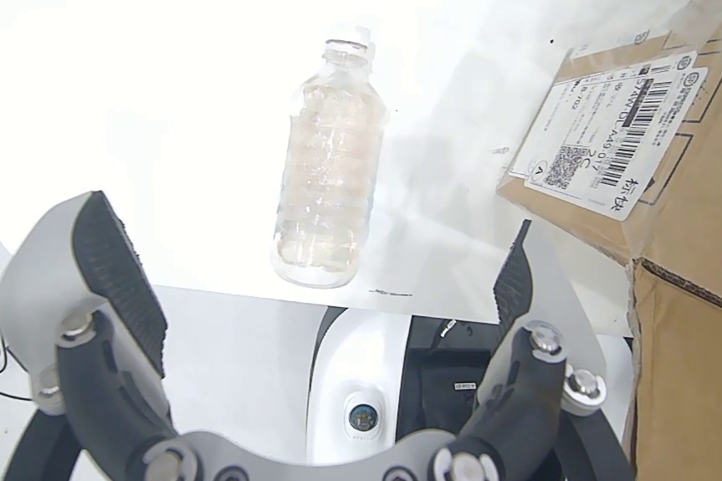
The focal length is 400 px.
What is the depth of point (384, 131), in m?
0.315
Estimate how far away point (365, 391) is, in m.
0.658
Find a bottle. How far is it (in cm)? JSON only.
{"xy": [336, 113], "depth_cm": 27.0}
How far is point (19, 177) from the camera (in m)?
0.338
